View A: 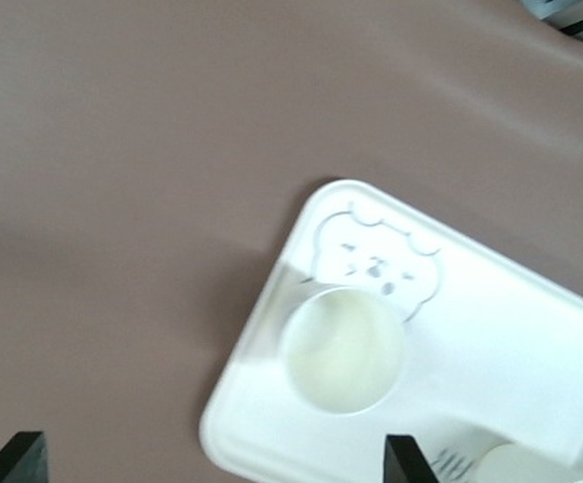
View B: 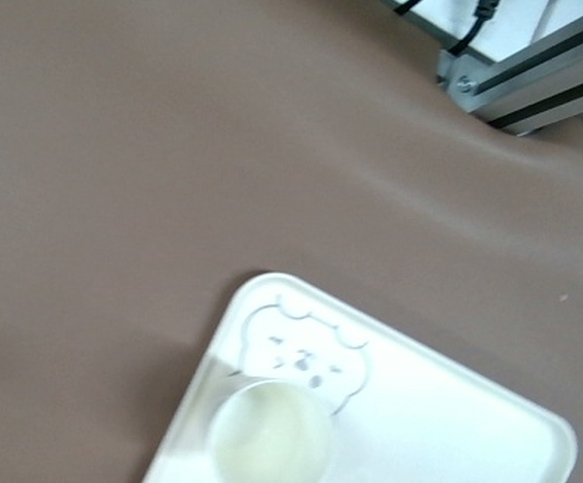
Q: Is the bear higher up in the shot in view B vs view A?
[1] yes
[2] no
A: [2]
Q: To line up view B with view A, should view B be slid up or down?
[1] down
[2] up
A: [2]
